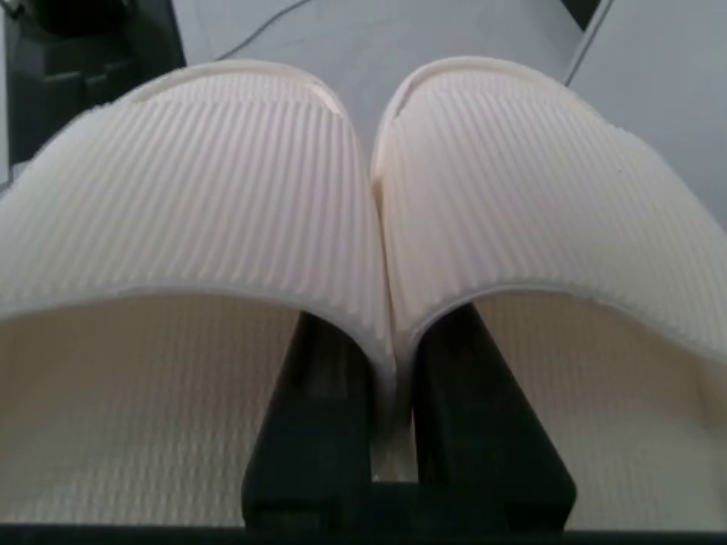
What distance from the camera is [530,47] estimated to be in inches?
38.56

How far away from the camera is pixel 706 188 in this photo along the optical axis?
1.707ft

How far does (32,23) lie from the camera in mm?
1172

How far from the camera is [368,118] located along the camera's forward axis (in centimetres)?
95.7

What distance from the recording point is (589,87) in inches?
24.96
